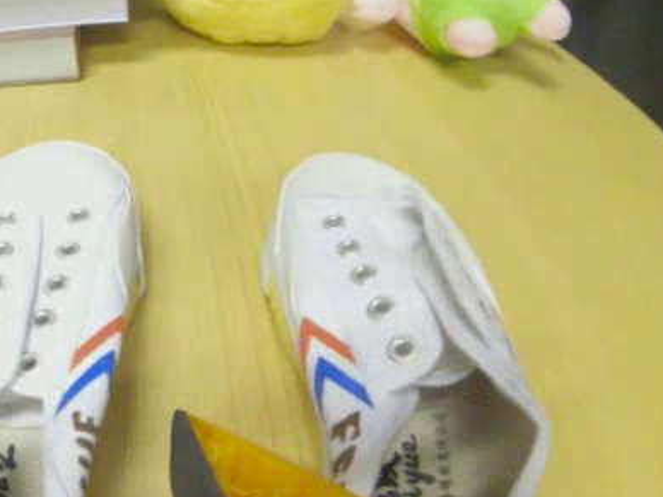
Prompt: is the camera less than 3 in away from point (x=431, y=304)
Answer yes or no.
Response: No.

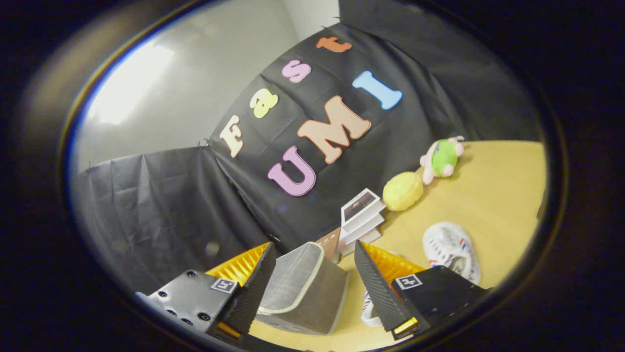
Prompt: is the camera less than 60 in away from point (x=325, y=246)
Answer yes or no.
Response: Yes.

